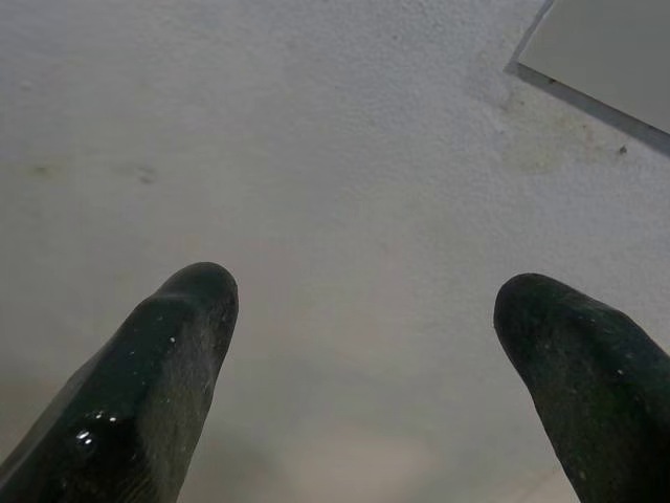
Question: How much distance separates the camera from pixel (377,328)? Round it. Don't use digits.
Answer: Thirty-eight centimetres.

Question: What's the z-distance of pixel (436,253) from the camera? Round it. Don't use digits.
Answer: Thirty-three centimetres.

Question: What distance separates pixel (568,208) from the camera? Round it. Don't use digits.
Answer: Thirty centimetres.

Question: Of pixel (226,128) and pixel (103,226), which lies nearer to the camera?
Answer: Pixel (226,128).

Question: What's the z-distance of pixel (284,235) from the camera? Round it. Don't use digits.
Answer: Thirty-three centimetres.

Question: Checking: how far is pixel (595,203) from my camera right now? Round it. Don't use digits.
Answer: Thirty centimetres.

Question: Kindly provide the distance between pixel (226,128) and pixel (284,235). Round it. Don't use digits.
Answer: Nine centimetres.

